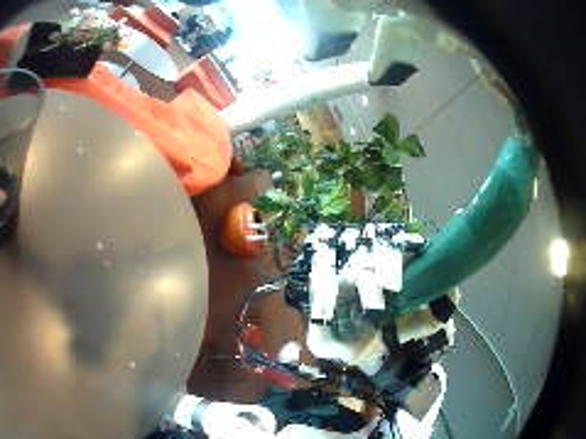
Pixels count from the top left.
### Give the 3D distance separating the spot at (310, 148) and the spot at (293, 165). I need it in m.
My estimate is 0.423m.

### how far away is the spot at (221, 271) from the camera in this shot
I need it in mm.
Approximately 1898mm.

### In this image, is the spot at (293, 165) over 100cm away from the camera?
Yes

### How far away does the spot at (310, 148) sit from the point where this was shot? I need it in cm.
That's 237.7cm.

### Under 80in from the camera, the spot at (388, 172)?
Yes

